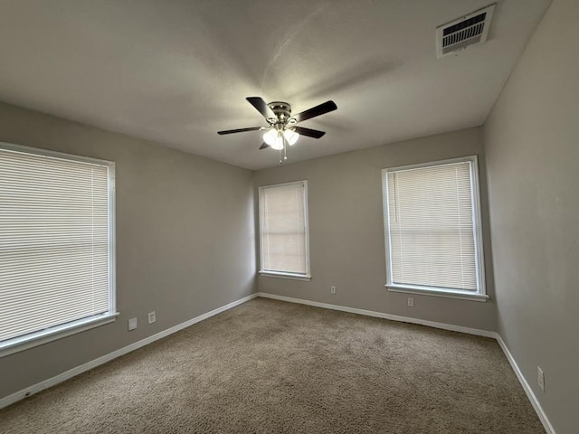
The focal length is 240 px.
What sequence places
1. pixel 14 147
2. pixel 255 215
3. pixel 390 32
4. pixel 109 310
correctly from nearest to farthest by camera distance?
pixel 390 32, pixel 14 147, pixel 109 310, pixel 255 215

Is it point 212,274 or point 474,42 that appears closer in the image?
point 474,42

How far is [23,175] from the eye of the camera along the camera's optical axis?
2.20 meters

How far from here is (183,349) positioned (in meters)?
2.86

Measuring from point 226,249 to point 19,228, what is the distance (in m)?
2.48

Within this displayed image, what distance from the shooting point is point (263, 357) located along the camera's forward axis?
2654 millimetres

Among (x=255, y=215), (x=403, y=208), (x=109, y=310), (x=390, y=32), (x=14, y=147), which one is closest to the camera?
(x=390, y=32)

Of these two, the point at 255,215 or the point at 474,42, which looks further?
the point at 255,215

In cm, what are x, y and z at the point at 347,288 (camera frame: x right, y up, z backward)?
(93, -115, -390)

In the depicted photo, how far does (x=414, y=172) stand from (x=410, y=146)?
360 mm

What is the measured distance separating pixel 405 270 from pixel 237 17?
344 cm

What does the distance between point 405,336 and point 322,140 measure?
2723 millimetres

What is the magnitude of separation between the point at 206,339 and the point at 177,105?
8.89ft

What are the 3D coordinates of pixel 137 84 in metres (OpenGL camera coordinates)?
(-1.20, 1.04, -1.92)

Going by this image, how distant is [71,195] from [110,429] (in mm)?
2107

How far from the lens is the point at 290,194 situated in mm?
4520

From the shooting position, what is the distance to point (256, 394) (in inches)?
81.5

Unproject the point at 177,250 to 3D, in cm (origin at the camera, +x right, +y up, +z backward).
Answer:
(-158, -47, -346)

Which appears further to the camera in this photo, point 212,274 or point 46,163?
point 212,274

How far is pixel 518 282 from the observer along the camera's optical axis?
81.4 inches

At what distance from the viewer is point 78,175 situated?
8.32ft

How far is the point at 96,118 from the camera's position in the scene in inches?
98.0

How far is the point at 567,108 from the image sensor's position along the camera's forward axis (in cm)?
126
